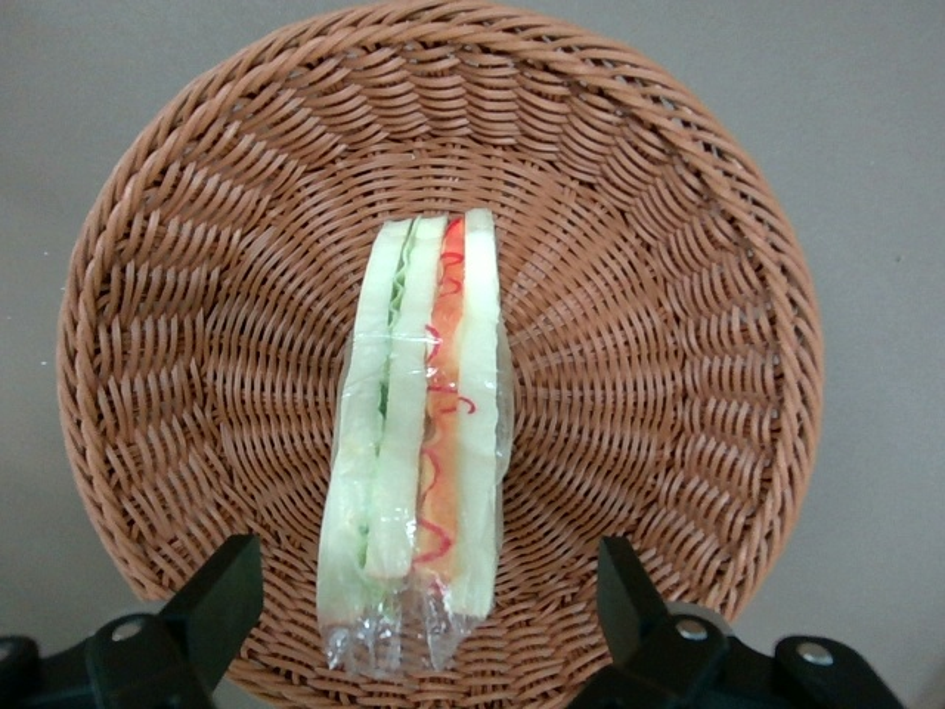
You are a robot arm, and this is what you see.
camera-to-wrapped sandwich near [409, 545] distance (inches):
6
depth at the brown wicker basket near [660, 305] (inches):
10
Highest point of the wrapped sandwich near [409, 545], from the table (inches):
5
